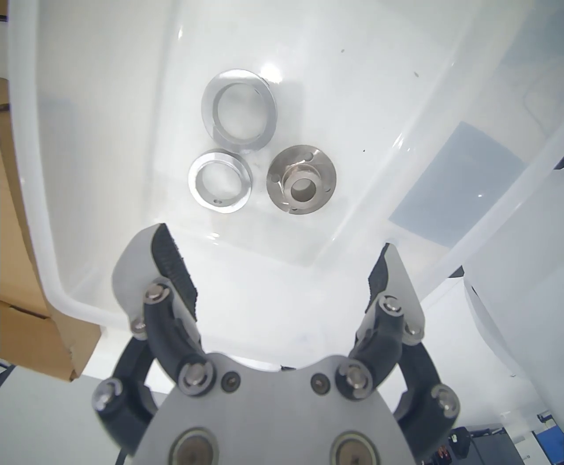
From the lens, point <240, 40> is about 126 mm away.
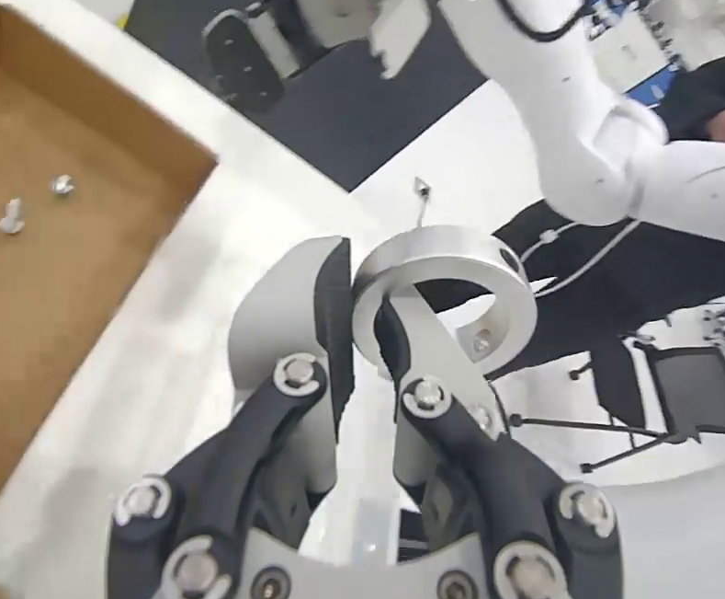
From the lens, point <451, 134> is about 2721 mm away.
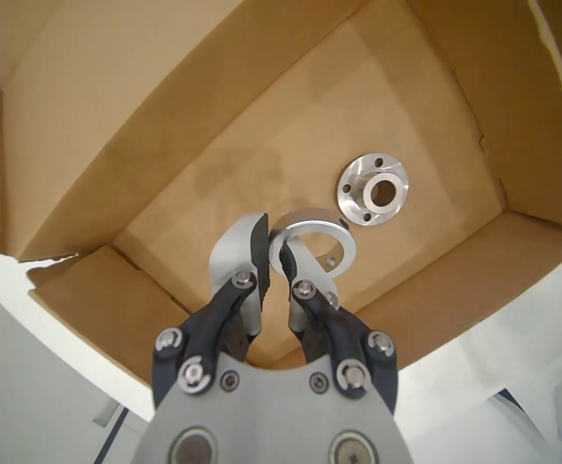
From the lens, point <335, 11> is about 120 mm away.
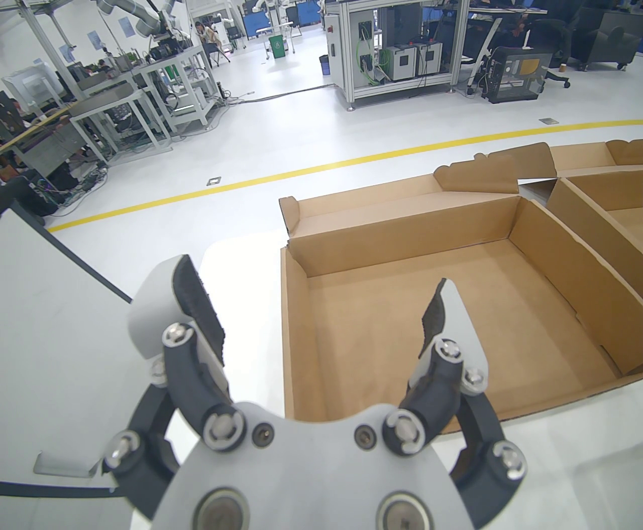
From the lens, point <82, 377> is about 403 mm away.
